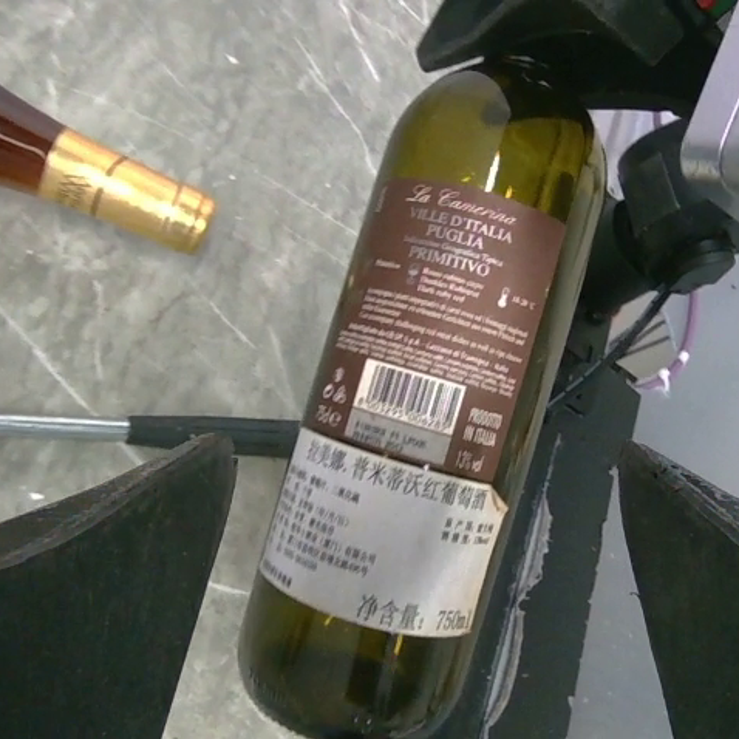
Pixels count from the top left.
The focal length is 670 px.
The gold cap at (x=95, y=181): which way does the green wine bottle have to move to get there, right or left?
Left.

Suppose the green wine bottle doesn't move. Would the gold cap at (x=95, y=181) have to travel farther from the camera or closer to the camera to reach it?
Closer.

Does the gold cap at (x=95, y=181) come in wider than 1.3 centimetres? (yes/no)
Yes.

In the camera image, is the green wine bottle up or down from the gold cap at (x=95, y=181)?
Down.

